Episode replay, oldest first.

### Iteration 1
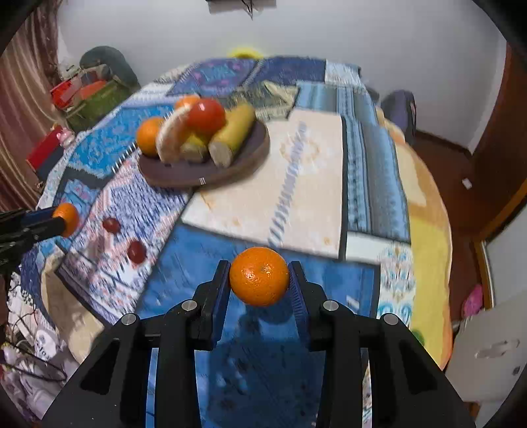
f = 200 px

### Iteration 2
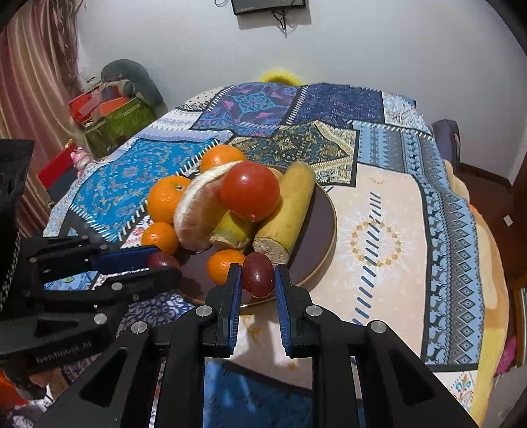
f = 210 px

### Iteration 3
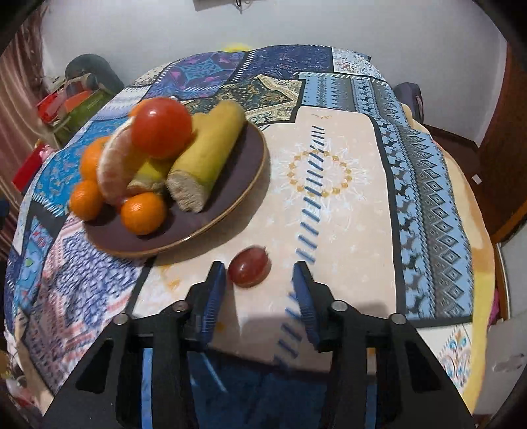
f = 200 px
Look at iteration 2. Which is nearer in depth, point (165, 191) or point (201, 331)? Pretty sure it's point (201, 331).
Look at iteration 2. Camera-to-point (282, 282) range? Close to 3.9 inches.
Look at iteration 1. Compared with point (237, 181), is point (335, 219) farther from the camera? no
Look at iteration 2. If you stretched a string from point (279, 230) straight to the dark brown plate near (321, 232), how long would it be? About 1.8 inches.
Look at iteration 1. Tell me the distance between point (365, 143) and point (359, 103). I'd say 7.1 inches.
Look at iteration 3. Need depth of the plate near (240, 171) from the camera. Roughly 6.1 inches from the viewpoint.
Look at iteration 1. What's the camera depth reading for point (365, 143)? I'd say 10.2 inches.
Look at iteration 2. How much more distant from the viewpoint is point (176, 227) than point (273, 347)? Something like 1.6 inches.
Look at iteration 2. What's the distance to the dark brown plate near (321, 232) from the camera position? The depth is 7.4 inches.
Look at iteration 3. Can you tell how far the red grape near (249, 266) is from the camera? Around 4.5 inches.
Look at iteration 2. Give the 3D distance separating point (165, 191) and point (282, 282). Straight line: 6.2 inches.
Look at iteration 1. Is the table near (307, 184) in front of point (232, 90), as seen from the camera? yes
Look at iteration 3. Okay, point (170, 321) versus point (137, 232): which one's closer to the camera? Point (170, 321) is the nearer one.
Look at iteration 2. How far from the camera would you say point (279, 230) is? That's 6.6 inches.
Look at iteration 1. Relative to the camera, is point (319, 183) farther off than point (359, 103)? no
